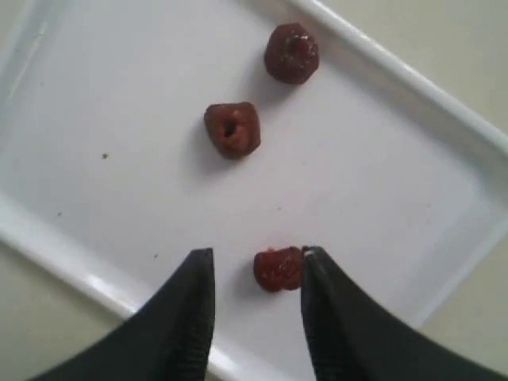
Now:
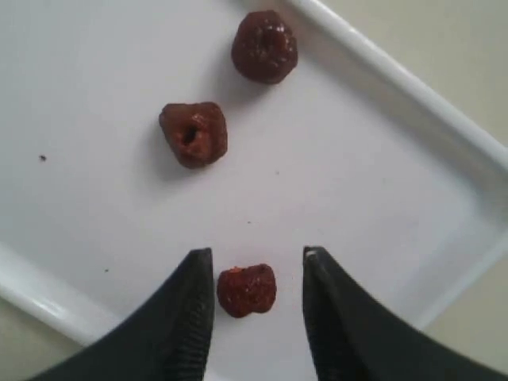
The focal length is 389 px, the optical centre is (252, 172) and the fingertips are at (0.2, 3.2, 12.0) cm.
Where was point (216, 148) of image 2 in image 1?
[251, 140]
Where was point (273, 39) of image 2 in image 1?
[298, 46]
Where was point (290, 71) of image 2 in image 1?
[313, 73]
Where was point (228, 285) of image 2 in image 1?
[263, 263]
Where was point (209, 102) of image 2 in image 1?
[246, 102]
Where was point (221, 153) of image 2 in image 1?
[256, 145]
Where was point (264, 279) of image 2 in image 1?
[295, 257]
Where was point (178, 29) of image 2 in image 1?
[219, 42]
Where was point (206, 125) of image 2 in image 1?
[244, 120]
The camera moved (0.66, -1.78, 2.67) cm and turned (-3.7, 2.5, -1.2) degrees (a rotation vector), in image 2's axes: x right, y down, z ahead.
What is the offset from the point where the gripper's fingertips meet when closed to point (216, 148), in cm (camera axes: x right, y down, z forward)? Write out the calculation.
Same point in image 1: (251, 140)
Lens distortion: small
With the camera's turn undone = (251, 140) rotated by (3.7, -2.5, 1.2) degrees = (235, 114)
Parallax in y = 114 − 148 = -34 px
Pixels from centre = 114 − 172 = -58 px
Depth = (focal length × move down − pixels from centre × move ahead) / parallax = (389 × (-1.78) − (-58) × 2.67) / (-34) = (-692.42 − (-154.86)) / (-34) = -537.56 / (-34) = 15.8 cm
Right of the camera = (x − centre x) × depth / focal length = (216 − 252) × 15.8 / 389 = -1.5 cm
Down from the camera = (y − centre y) × depth / focal length = (148 − 172) × 15.8 / 389 = -1.0 cm
From the fingertips = (right, down, depth) − fingertips = (-1.5, -1.0, 15.8) − (0.2, 3.2, 12.0) = (-1.7, -4.2, 3.8) cm
Would closing now pinch that exact spot? no
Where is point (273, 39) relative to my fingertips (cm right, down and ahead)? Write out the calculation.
Same point in image 1: (298, 46)
Lens distortion: small
With the camera's turn undone = (298, 46) rotated by (3.7, -2.5, 1.2) degrees = (285, 19)
Parallax in y = 19 − 39 = -20 px
Pixels from centre = 19 − 172 = -153 px
Depth = (focal length × move down − pixels from centre × move ahead) / parallax = (389 × (-1.78) − (-153) × 2.67) / (-20) = (-692.42 − (-408.51)) / (-20) = -283.91 / (-20) = 14.2 cm
Right of the camera = (x − centre x) × depth / focal length = (273 − 252) × 14.2 / 389 = 0.8 cm
Down from the camera = (y − centre y) × depth / focal length = (39 − 172) × 14.2 / 389 = -4.9 cm
From the fingertips = (right, down, depth) − fingertips = (0.8, -4.9, 14.2) − (0.2, 3.2, 12.0) = (0.6, -8.1, 2.2) cm
Would closing now pinch that exact spot? no
